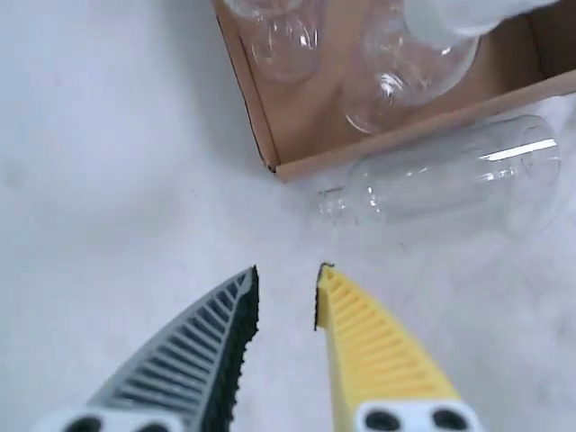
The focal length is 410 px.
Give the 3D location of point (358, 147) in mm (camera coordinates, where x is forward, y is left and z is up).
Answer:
(180, -31, 31)

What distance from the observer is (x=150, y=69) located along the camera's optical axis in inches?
9.39

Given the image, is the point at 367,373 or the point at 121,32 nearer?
the point at 367,373

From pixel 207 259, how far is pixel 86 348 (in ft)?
0.284

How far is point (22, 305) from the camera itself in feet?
0.780

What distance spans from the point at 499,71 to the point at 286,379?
0.211 metres

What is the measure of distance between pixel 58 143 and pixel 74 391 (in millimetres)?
145

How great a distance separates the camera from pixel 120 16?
24.0cm

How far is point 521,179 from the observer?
0.228m

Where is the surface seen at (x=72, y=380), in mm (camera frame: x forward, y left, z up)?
(235, 125, -94)

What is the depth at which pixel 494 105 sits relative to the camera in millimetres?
184

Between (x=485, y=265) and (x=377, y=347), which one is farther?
(x=485, y=265)

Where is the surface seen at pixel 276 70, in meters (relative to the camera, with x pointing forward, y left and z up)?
(0.232, 0.007, 0.083)

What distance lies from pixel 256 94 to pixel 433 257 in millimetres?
137

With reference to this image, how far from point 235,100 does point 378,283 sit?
13.4 centimetres

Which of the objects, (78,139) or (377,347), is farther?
(78,139)

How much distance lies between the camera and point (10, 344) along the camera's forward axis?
237mm

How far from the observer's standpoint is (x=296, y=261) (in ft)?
0.760

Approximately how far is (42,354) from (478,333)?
0.818 feet

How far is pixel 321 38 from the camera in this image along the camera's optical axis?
231 mm

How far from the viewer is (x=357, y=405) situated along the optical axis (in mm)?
80
